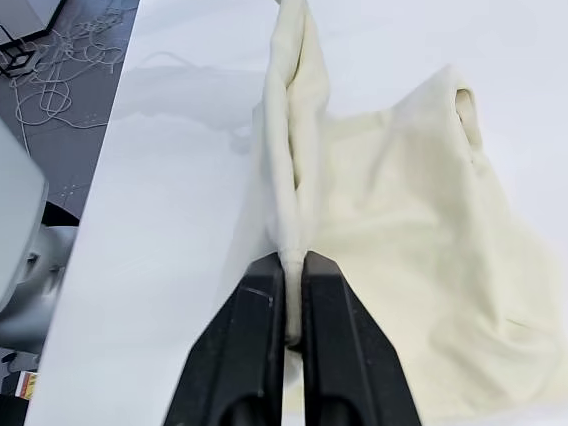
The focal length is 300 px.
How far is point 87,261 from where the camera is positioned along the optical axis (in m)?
0.25

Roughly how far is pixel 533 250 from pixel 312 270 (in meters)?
0.17

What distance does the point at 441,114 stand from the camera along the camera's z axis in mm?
208

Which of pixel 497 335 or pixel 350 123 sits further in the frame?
pixel 350 123

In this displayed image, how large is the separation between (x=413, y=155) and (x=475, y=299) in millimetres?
100

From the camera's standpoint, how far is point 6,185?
22.6 centimetres

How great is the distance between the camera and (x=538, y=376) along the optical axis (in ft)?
0.44

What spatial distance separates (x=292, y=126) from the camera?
0.12m

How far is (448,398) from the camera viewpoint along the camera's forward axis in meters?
0.14

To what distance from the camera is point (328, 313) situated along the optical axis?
0.07 m

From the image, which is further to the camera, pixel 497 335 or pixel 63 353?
pixel 63 353

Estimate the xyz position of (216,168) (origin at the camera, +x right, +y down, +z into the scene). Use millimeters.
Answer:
(-59, -39, 274)

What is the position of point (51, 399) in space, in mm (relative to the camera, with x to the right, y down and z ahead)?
(-155, 124, 197)

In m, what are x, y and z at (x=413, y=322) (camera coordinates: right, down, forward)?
(0.070, 0.059, 0.158)

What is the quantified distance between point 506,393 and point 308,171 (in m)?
0.14

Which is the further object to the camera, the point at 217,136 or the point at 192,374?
the point at 217,136

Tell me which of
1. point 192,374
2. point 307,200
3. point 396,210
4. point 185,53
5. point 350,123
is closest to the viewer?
point 192,374

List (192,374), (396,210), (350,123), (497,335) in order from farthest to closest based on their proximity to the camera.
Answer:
(350,123)
(396,210)
(497,335)
(192,374)

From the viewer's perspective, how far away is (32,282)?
242 mm

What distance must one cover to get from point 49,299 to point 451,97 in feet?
1.12

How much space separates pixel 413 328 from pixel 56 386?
0.770 ft

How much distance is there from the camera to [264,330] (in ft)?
0.20

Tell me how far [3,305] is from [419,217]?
279 millimetres
